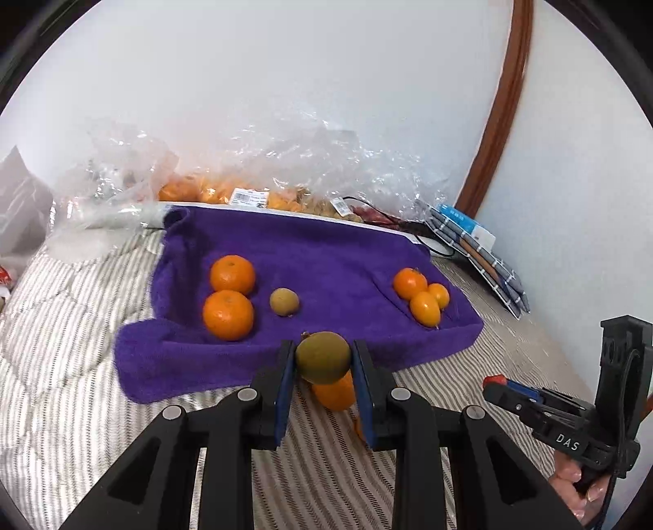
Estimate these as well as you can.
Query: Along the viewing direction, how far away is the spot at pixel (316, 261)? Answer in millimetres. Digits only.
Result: 312
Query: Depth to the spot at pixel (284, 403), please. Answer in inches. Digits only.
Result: 3.2
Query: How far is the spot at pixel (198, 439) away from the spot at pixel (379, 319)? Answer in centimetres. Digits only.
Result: 22.2
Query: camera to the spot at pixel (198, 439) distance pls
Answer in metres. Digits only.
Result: 0.063
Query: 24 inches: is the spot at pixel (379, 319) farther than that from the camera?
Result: No
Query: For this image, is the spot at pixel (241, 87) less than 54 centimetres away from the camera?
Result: Yes
